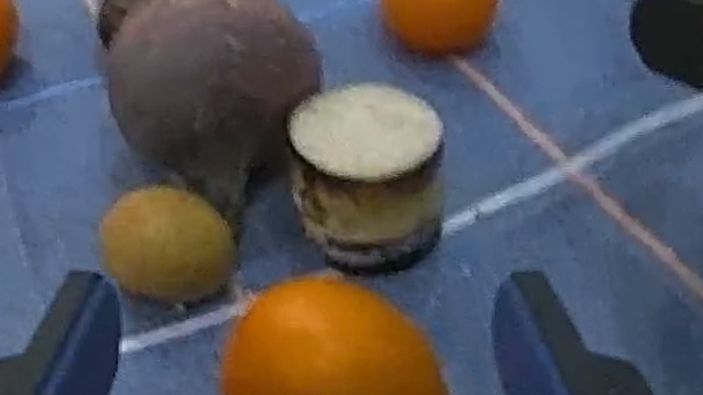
> If y coordinates were measured upward from the bottom edge of the photo, which of the small green-yellow fruit at x=170, y=244 or the orange at x=335, y=378 would have the smaller y?
Options: the small green-yellow fruit | the orange
the orange
> Using screen coordinates where y increases downward, is the dy needed to move a cursor from the small green-yellow fruit at x=170, y=244 to the orange at x=335, y=378 positive or negative?
Options: negative | positive
positive
> Suppose the orange at x=335, y=378 and the small green-yellow fruit at x=170, y=244 swapped positions. From the camera's view, which side of the small green-yellow fruit at x=170, y=244 would the orange at x=335, y=378 sit on, right or left?
Options: right | left
left
> To keep a napkin apart from the small green-yellow fruit at x=170, y=244, which side of the photo, left or right, should it be placed on?
Options: right | left
right
